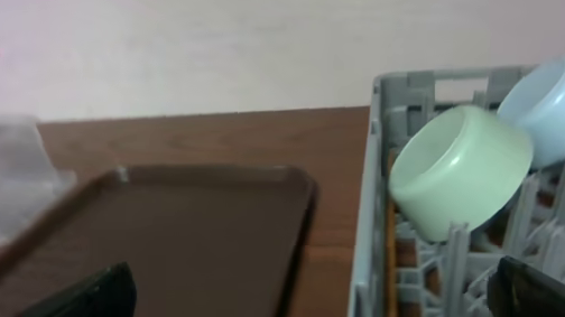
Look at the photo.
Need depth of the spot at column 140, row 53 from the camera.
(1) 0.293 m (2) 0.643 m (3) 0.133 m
(2)
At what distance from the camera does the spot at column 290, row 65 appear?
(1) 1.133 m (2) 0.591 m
(2)
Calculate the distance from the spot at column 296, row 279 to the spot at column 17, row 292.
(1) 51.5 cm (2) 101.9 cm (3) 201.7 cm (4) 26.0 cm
(4)
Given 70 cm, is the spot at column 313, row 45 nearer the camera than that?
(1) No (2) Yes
(2)
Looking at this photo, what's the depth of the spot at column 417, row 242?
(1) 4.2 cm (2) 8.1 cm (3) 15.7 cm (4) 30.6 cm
(4)
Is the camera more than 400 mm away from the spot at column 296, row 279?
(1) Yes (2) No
(2)
